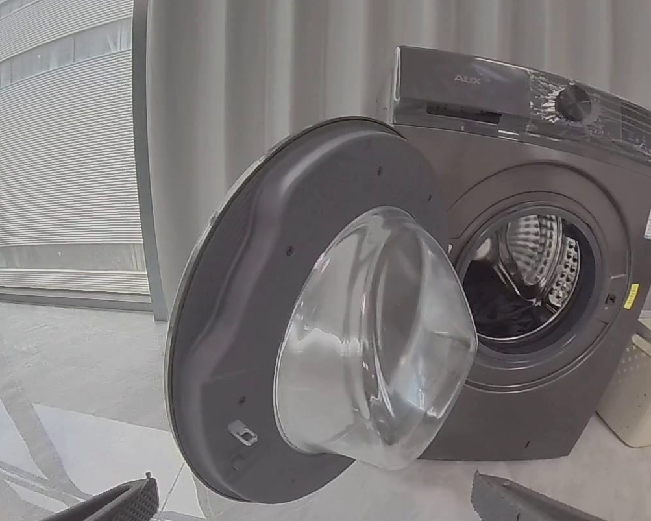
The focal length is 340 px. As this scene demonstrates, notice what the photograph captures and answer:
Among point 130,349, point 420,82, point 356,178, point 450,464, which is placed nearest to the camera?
point 356,178

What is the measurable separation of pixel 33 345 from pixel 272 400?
1375mm

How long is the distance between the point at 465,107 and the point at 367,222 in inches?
12.23

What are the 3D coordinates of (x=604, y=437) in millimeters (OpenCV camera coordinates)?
(849, 492, 743)

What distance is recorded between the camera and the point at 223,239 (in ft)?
0.73

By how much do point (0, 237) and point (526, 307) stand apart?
2.33 meters

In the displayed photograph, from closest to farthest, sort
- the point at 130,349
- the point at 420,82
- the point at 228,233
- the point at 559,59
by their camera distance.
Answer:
the point at 228,233 < the point at 420,82 < the point at 559,59 < the point at 130,349

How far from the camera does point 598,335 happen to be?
0.57m

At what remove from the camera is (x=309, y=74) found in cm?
94.0

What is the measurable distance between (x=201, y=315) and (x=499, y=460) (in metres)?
0.82

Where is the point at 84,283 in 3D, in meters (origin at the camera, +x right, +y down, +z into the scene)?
(-1.204, 0.080, 1.445)

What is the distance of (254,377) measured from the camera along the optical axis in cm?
24.0

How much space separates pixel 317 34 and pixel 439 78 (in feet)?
2.04

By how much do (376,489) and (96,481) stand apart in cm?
63.6

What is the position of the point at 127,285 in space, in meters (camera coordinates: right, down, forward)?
(-0.928, 0.094, 1.428)

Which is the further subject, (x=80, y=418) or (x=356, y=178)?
(x=80, y=418)

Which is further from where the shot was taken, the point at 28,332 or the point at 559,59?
the point at 28,332

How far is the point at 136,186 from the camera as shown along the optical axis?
1248 mm

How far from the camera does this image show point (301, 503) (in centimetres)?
57.9

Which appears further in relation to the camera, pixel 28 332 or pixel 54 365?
pixel 28 332

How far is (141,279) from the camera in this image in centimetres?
140.8

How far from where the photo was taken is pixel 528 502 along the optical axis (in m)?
0.06

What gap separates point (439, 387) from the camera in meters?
0.36
